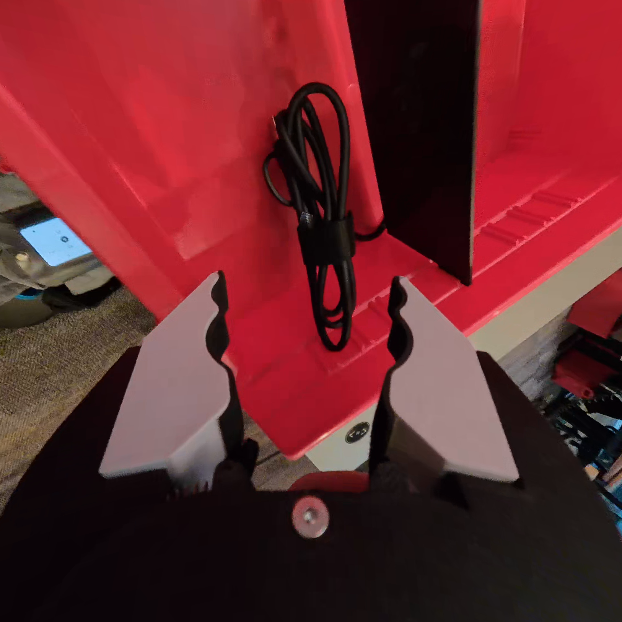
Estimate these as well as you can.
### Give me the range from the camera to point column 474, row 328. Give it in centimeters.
I'd say 16.5 cm.

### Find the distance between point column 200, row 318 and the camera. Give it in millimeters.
Looks like 100 mm.

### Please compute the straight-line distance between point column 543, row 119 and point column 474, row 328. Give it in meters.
Estimated: 0.173 m.

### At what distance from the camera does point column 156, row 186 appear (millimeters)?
Estimated at 152 mm.

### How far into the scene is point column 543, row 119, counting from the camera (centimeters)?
Approximately 21.8 cm.

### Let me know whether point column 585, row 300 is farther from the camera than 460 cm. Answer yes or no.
No.

